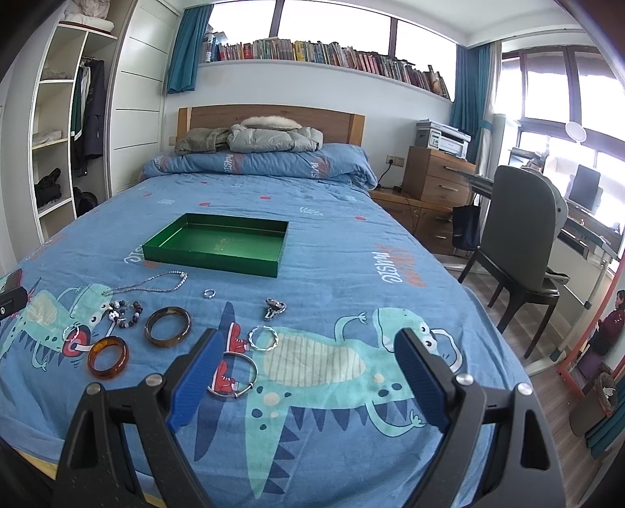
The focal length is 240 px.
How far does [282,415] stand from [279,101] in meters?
2.03

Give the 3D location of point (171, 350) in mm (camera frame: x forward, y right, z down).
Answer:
(269, -185, 118)

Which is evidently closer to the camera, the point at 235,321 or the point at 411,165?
the point at 235,321

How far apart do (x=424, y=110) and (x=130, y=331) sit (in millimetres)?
2390

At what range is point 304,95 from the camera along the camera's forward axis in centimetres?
159.5

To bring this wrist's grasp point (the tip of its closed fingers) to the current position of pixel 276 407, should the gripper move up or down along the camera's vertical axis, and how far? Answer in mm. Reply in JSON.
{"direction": "down", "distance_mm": 123}

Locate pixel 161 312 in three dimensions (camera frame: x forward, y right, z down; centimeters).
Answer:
(31.3, -22.8, 7.5)

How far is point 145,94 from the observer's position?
3.951 ft

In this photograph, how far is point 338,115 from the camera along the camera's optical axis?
1644 mm

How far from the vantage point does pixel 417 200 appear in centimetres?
166.7

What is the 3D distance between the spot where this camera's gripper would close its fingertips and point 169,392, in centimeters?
8.3

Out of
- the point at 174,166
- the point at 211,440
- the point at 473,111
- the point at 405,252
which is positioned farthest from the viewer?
the point at 473,111

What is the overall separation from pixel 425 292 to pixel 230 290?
38.1 cm

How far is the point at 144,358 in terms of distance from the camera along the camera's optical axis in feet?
0.81

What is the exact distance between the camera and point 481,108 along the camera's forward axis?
1.40m

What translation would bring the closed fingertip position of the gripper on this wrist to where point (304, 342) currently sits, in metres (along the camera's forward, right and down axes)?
(0.189, -0.008, 0.072)

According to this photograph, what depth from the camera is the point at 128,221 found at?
2.006 ft

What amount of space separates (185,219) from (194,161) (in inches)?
38.12

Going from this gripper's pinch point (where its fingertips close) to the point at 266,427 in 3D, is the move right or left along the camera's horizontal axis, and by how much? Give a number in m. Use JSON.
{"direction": "left", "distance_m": 0.047}

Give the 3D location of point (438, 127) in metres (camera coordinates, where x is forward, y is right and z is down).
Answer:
(1.464, 1.009, -1.060)

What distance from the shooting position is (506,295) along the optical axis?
4.398ft

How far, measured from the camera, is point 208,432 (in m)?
0.19

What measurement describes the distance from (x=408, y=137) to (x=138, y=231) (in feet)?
6.86

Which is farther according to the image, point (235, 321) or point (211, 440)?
point (235, 321)

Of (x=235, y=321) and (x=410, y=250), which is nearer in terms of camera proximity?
(x=235, y=321)

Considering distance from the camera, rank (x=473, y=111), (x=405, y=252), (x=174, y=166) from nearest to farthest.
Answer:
(x=405, y=252) → (x=174, y=166) → (x=473, y=111)

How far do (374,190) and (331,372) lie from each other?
1.65 metres
